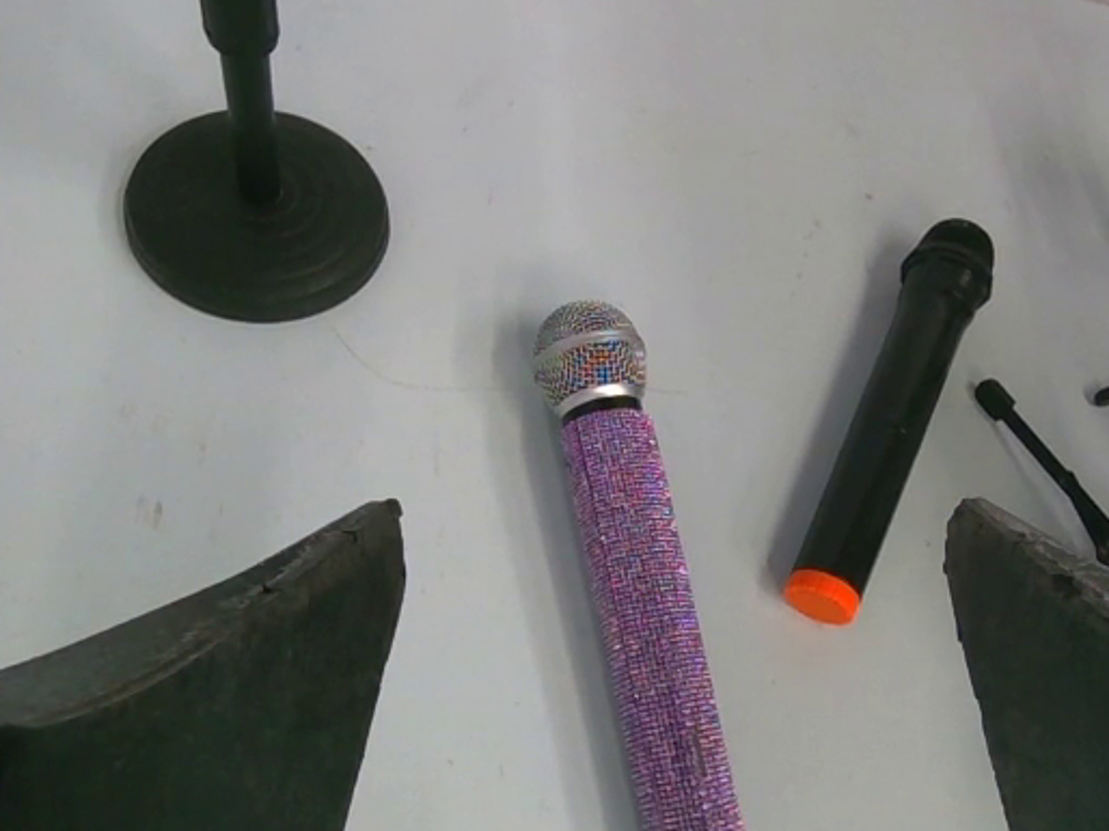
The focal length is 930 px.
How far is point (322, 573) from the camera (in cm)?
11.4
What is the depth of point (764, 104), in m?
0.567
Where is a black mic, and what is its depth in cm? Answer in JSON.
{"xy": [948, 273], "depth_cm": 49.1}
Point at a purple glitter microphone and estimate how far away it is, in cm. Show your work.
Position in the image: (592, 350)
Opposite edges: (593, 601), (686, 581)
Apparent span = sqrt((686 - 593)^2 + (601 - 581)^2) = 95 px
Real span ≈ 3.7 cm
Depth = focal length * real span / apparent span = 930 * 3.7 / 95 = 36.2 cm
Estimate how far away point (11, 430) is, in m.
0.350
